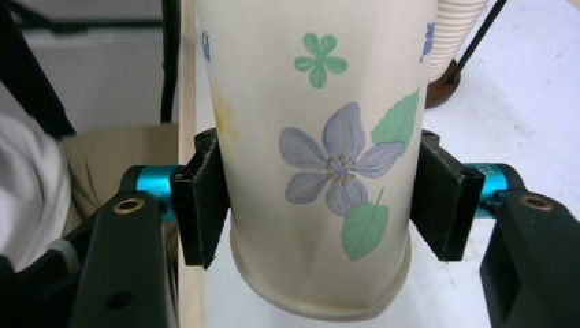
The direct distance between the ribbed cup located at column 454, row 34 and the flowered paper cup located at column 322, row 137 works out to 23.8cm.
The flowered paper cup located at column 322, row 137 lies at roughly 7.0cm from the camera.
The ribbed cup located at column 454, row 34 sits 24.4cm from the camera.
The range from the camera to the spot at column 278, row 138 is 7.2cm.
The estimated depth of the spot at column 308, row 217 from the camera is 8.0cm.
The estimated distance from the spot at column 240, row 209 to the spot at column 84, row 94 is 130.9cm.
